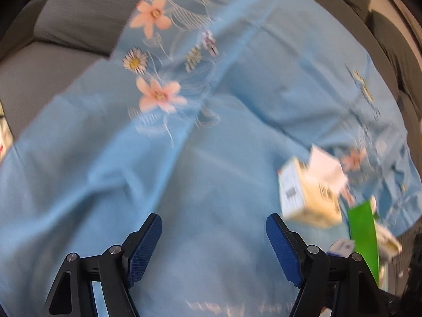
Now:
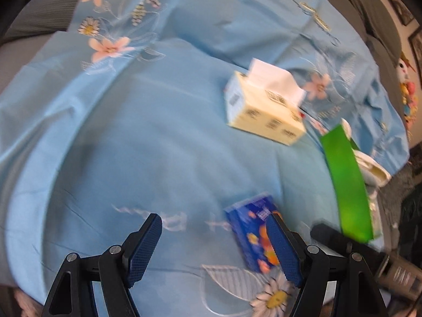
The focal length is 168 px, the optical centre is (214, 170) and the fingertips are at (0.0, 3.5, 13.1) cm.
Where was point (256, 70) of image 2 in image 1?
[314, 164]
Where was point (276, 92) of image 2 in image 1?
[326, 184]
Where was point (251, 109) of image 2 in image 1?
[306, 209]
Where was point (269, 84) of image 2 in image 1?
[322, 178]
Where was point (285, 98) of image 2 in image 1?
[332, 190]
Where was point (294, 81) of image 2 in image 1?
[341, 170]
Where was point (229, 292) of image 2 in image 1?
out of view
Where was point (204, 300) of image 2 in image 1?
out of view
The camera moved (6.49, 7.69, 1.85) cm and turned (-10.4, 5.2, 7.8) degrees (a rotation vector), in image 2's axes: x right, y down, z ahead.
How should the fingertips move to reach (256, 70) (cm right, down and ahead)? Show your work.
In image 1: (314, 164)
Lens distortion: too large to triangulate
Depth by eye ≈ 21.6 cm
Right of the camera ≈ 6.3 cm
Down from the camera ≈ -15.1 cm
Offset = (right, down, depth) - fingertips = (6.3, -15.1, 21.6) - (0.0, 3.5, 13.1) = (6.3, -18.6, 8.5) cm
Between the fingers? no
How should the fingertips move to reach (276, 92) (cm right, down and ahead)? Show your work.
In image 1: (326, 184)
Lens distortion: too large to triangulate
Depth by eye ≈ 22.5 cm
Right of the camera ≈ 9.4 cm
Down from the camera ≈ -12.0 cm
Offset = (right, down, depth) - fingertips = (9.4, -12.0, 22.5) - (0.0, 3.5, 13.1) = (9.4, -15.5, 9.4) cm
Between the fingers? no
